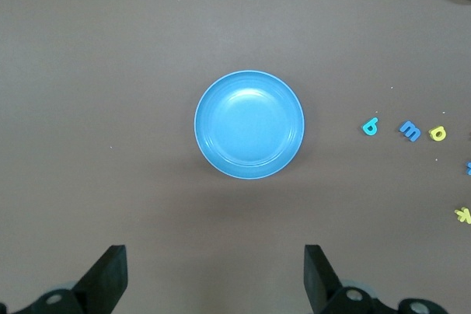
You point straight at the blue plate at pixel 249,125 after moving 35 mm right and 50 mm up.
The forward offset of the blue plate at pixel 249,125 from the gripper's fingertips along the approach axis is 402 mm.
